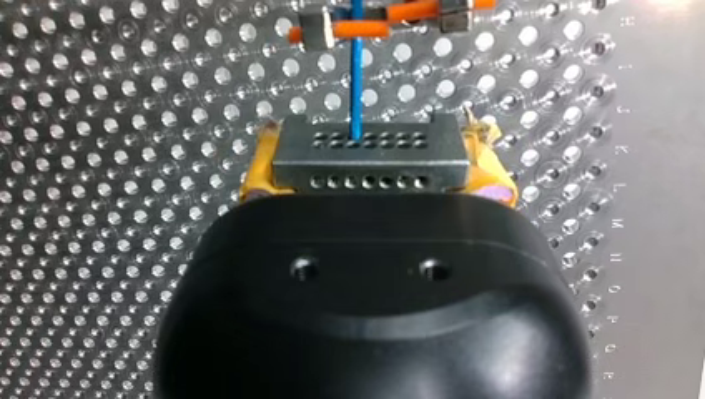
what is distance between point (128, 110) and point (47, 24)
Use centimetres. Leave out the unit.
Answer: 6.5
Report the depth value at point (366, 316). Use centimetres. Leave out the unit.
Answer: 7.4
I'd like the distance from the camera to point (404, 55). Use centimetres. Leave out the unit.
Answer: 25.5
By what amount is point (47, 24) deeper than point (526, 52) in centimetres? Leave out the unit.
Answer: 4.6
